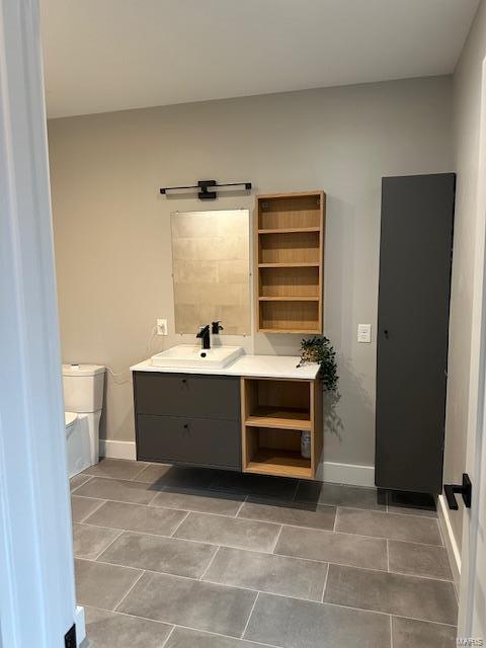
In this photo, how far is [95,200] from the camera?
367cm

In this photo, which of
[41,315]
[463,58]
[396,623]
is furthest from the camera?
[463,58]

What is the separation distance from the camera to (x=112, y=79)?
293cm

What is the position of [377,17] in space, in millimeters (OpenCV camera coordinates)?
(640, -1461, 2230)

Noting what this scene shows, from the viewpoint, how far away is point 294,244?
129 inches

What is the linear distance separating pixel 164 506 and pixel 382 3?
9.98 feet

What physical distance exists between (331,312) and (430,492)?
1.30m

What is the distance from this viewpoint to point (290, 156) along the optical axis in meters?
3.22

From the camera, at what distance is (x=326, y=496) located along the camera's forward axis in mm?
3191

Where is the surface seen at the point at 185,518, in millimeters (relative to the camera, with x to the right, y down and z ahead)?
(-358, 1219, 2924)

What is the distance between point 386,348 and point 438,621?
1.41 m

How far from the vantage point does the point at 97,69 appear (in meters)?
2.77

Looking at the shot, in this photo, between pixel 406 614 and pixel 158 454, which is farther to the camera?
pixel 158 454

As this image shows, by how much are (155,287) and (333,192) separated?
1.50m

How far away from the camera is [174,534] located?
9.06 ft

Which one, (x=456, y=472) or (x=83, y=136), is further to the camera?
(x=83, y=136)

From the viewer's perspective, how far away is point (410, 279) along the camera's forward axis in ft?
9.14

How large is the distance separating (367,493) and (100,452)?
7.09 feet

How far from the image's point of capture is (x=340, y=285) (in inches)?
127

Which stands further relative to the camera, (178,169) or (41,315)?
(178,169)

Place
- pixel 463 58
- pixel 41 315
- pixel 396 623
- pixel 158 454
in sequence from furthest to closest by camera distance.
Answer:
pixel 158 454 > pixel 463 58 > pixel 396 623 > pixel 41 315

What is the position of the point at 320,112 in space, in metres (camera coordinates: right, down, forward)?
(0.52, -1.41, 3.13)

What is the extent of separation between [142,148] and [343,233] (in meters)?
1.64
